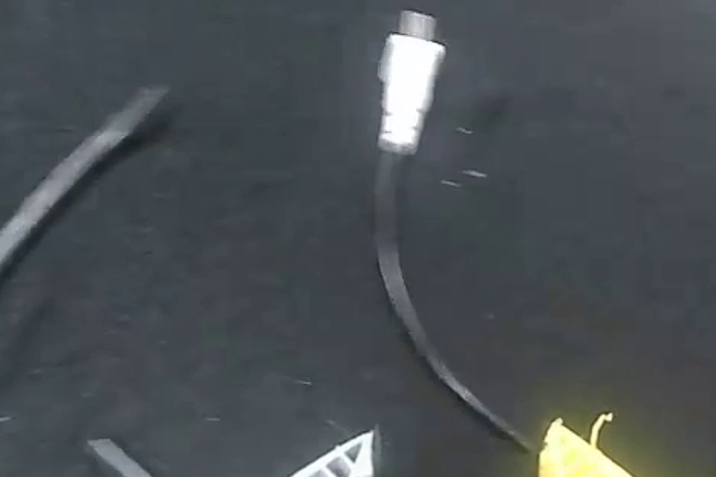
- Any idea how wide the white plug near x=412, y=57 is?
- 2.0 centimeters, roughly.
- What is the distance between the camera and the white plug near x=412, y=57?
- 26.5 centimeters.
